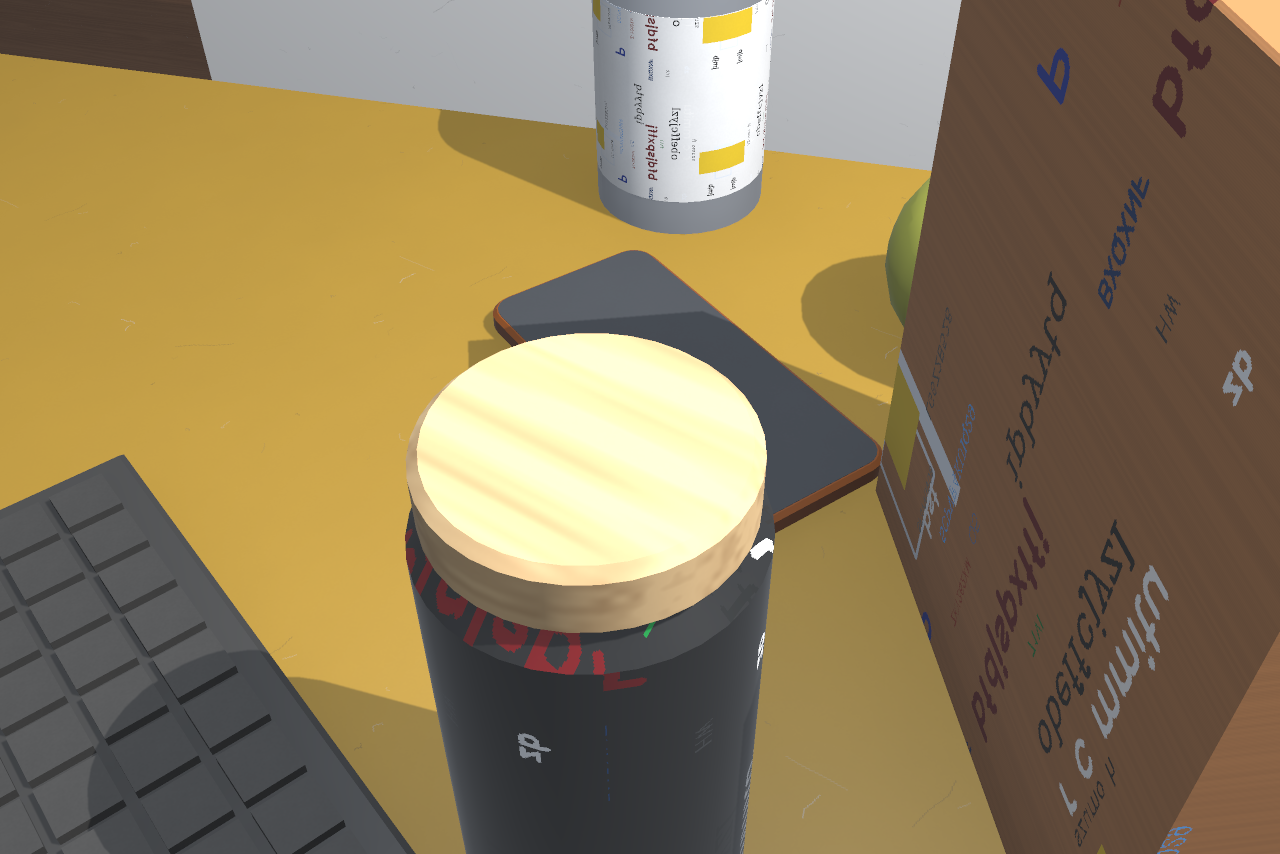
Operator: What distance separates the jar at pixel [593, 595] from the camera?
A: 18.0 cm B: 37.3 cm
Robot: A
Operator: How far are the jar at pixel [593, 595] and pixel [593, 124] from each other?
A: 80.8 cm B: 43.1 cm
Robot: A
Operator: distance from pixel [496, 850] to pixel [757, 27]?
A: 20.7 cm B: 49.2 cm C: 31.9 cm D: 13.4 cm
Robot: C
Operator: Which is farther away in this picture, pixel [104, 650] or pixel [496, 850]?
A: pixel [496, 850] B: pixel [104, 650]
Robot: B
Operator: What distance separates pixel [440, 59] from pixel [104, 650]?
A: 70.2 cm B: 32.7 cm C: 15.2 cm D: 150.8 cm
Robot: A
